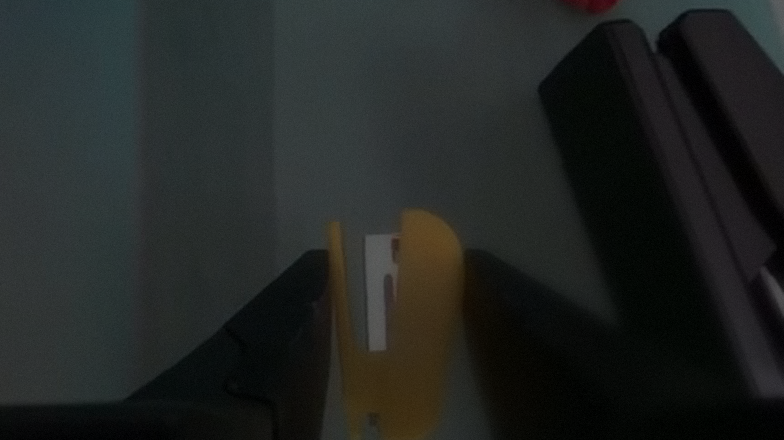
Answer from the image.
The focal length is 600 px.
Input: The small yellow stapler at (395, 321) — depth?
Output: Around 99 millimeters
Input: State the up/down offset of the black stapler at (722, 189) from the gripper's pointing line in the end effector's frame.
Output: 11 millimeters up
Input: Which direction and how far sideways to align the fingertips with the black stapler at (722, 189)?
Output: 64 millimeters right
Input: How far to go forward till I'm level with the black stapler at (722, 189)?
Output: Around 13 millimeters
